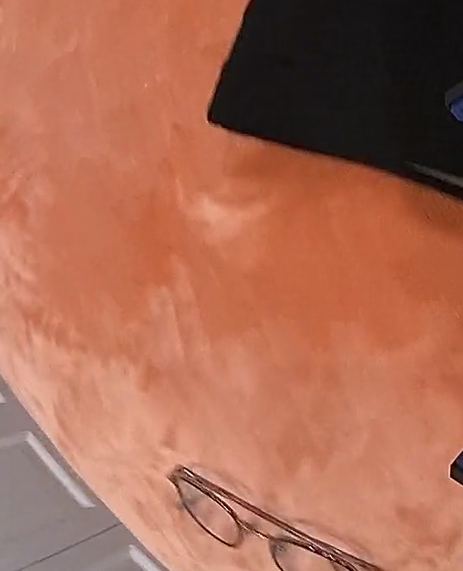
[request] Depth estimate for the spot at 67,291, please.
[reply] approx. 14.5 inches
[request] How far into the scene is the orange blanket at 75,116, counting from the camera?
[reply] approx. 14.4 inches
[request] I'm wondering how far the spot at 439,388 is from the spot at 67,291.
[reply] approx. 10.5 inches
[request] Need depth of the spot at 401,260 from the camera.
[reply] approx. 8.2 inches
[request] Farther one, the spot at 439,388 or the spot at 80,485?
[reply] the spot at 80,485
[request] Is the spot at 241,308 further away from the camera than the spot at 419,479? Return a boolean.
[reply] true
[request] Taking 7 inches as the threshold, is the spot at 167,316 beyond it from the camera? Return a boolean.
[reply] true
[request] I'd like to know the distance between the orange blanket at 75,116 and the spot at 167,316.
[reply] approx. 6.9 inches
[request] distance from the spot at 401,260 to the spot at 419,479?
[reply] approx. 3.8 inches
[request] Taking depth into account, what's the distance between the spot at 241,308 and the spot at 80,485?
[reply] approx. 38.8 inches
